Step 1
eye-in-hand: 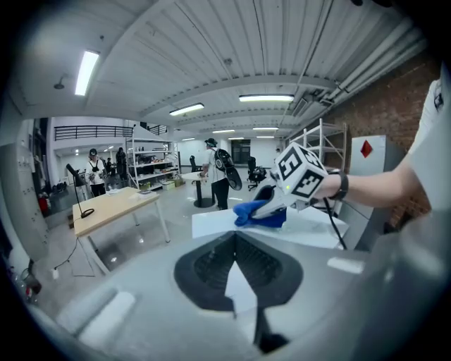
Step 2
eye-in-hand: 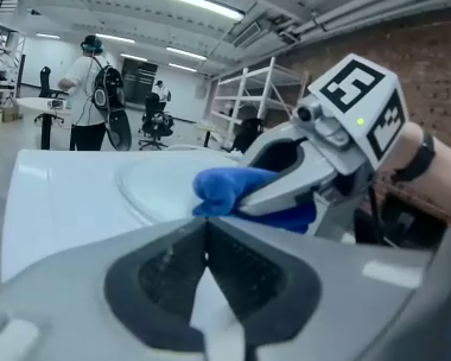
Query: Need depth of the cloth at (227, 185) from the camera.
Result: 0.5 feet
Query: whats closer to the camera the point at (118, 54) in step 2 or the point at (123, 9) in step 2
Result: The point at (123, 9) in step 2
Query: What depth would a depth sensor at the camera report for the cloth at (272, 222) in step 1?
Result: 0.8 feet
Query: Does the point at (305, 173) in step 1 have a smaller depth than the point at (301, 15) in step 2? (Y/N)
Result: Y
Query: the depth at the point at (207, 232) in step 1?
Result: 0.9 feet
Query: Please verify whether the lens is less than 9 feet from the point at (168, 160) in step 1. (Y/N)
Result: N
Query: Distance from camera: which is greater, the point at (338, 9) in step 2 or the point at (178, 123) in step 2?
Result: The point at (178, 123) in step 2
